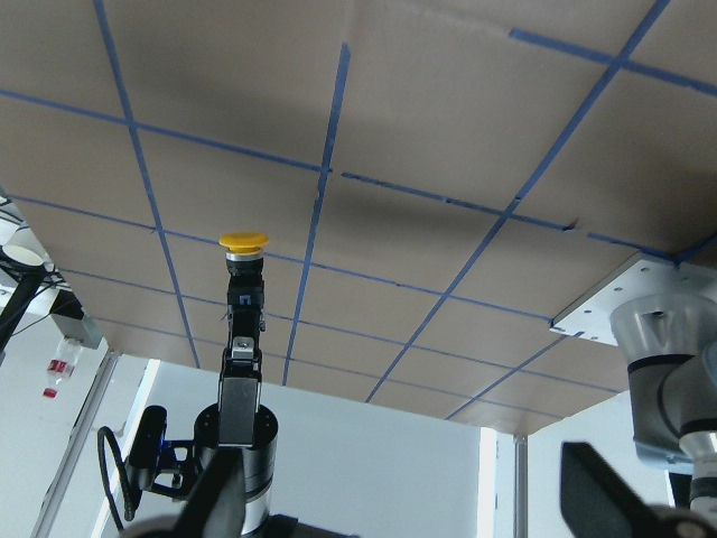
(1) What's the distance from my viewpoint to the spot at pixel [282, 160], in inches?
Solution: ~25.3 in
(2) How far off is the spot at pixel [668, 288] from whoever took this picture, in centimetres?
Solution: ~69.8 cm
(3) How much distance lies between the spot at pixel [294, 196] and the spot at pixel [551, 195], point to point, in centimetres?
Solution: ~32.7 cm
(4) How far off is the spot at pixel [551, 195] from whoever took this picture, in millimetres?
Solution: ~621 mm
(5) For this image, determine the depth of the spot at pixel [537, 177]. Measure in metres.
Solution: ~0.603 m
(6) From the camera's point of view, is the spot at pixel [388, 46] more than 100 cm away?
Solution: no
